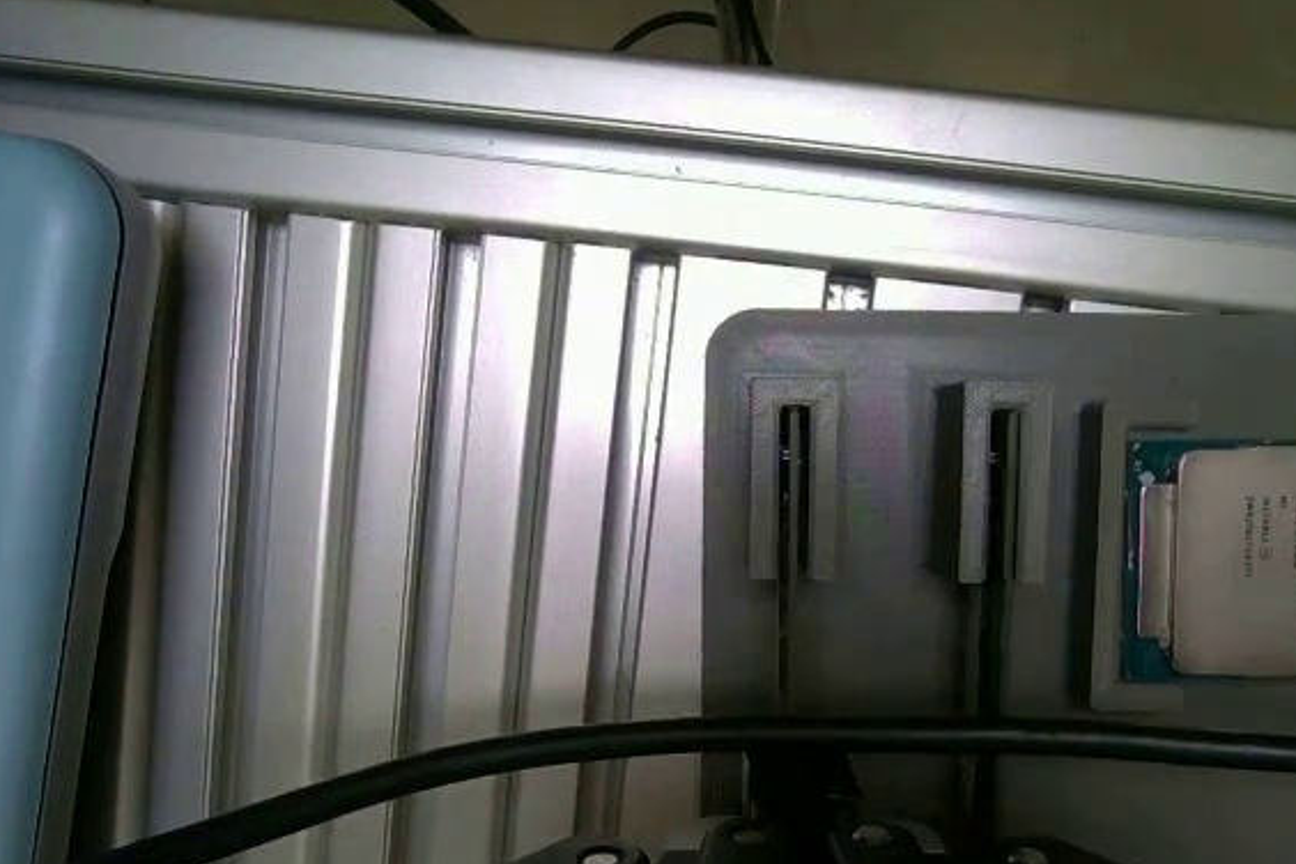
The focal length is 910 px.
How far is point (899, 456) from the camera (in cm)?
18.0
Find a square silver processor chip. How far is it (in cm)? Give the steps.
Pixel: (1278, 529)
Edge pixels: (1278, 446), (1278, 676)
Apparent size = 676 - 446 = 230 px
Real size ~ 4.3 cm
Depth = focal length * real size / apparent size = 910 * 4.3 / 230 = 17.0 cm
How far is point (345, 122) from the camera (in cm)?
18.7
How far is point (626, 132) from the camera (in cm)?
18.4
